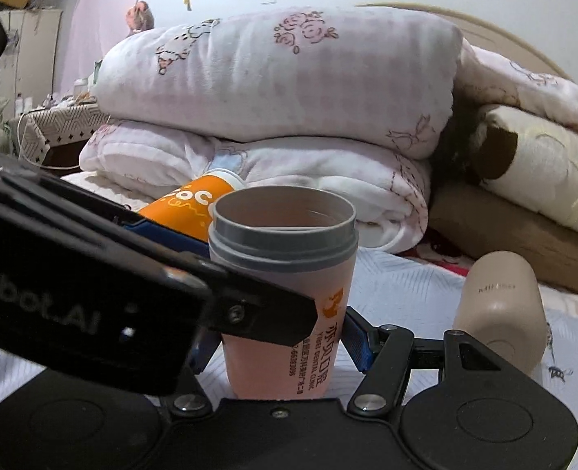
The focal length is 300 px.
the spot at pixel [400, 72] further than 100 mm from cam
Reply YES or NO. YES
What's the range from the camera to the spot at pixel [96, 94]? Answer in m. 0.456 m
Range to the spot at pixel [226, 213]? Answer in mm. 115 mm
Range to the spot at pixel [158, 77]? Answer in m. 0.389 m
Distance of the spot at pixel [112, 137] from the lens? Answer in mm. 455 mm
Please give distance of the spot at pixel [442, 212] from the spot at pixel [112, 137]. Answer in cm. 55.2 cm
